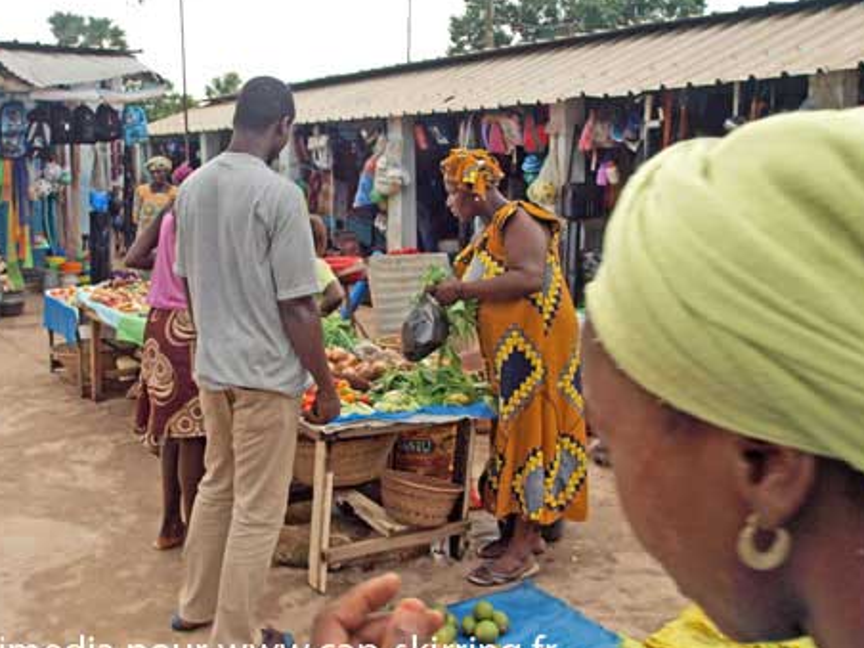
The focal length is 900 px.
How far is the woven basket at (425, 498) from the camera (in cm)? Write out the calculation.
Opposite edges: (379, 489), (457, 504)
Physical size ≈ 35.4 cm
Apparent size = sqrt((457 - 379)^2 + (504 - 489)^2) = 79 px
Depth = focal length * physical size / apparent size = 900 * 35.4 / 79 = 403.3 cm
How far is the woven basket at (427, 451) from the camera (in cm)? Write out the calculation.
Opposite edges: (390, 452), (455, 451)
Physical size ≈ 30.5 cm
Apparent size = sqrt((455 - 390)^2 + (452 - 451)^2) = 65 px
Depth = focal length * physical size / apparent size = 900 * 30.5 / 65 = 422.3 cm
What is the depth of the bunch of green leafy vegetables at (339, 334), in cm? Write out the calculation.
Opposite edges: (324, 339), (360, 339)
Physical size ≈ 19.8 cm
Apparent size = 360 - 324 = 36 px
Depth = focal length * physical size / apparent size = 900 * 19.8 / 36 = 495.0 cm
